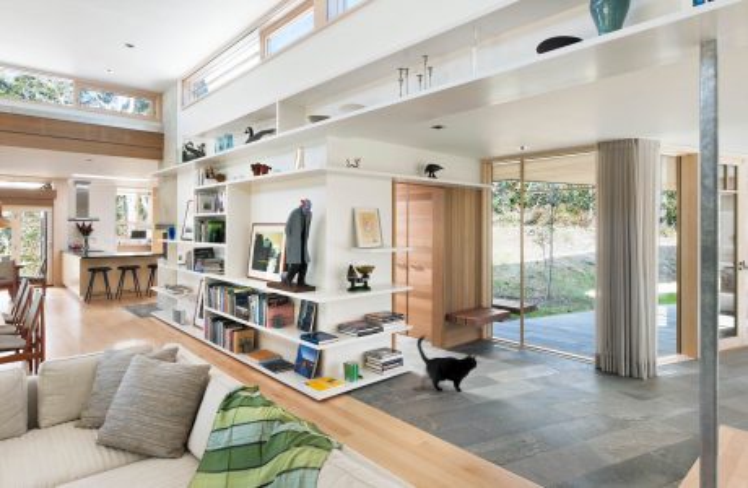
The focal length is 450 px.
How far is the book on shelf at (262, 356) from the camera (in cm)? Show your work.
Edge pixels: (247, 354), (281, 357)
True span ≈ 36.1 cm
Apparent span = sqrt((281 - 247)^2 + (357 - 354)^2) = 34 px
Depth = focal length * true span / apparent span = 450 * 36.1 / 34 = 477.8 cm
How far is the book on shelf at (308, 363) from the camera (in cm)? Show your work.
Edge pixels: (310, 346), (304, 377)
True span ≈ 28.7 cm
Apparent span = sqrt((310 - 304)^2 + (377 - 346)^2) = 32 px
Depth = focal length * true span / apparent span = 450 * 28.7 / 32 = 403.6 cm
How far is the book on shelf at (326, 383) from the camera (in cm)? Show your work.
Edge pixels: (305, 383), (343, 383)
True span ≈ 33.4 cm
Apparent span = 343 - 305 = 38 px
Depth = focal length * true span / apparent span = 450 * 33.4 / 38 = 395.5 cm
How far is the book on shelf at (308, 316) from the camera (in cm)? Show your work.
Edge pixels: (310, 301), (305, 332)
True span ≈ 29.9 cm
Apparent span = sqrt((310 - 305)^2 + (332 - 301)^2) = 31 px
Depth = focal length * true span / apparent span = 450 * 29.9 / 31 = 434.0 cm
